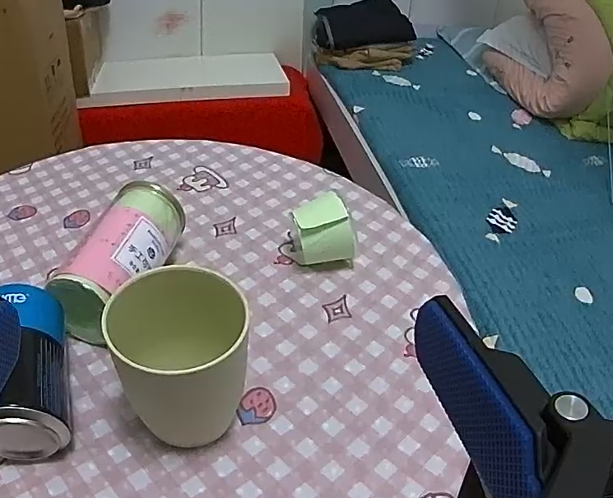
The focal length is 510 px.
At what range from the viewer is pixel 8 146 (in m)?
1.066

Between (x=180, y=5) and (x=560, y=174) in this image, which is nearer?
(x=560, y=174)

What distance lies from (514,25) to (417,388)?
1526 millimetres

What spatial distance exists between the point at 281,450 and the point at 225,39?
1.689 metres

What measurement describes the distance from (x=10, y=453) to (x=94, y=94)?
1411 mm

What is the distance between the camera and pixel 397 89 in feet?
4.892

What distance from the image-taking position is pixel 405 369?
0.381 meters

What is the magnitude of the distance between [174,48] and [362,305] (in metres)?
1.579

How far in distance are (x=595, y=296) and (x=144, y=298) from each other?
2.817 feet

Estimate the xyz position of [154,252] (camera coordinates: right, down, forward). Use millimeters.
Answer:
(-120, 4, 391)

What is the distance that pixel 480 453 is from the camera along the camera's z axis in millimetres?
88

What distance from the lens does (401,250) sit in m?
0.488

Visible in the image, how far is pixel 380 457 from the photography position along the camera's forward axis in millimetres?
323

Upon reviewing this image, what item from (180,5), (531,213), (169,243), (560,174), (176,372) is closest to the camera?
(176,372)

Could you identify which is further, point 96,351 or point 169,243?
point 169,243

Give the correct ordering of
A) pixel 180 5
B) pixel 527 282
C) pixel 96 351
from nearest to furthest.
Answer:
pixel 96 351 → pixel 527 282 → pixel 180 5

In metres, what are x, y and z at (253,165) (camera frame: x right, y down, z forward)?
(-0.062, -0.097, 0.587)

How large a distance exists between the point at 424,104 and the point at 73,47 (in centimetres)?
106.5

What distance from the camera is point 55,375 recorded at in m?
0.289

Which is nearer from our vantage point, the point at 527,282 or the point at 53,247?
the point at 53,247

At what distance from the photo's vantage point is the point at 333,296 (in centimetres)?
43.5

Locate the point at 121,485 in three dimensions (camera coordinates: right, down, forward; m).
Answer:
(-0.110, 0.158, 0.287)

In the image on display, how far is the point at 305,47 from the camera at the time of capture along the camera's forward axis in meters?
1.775
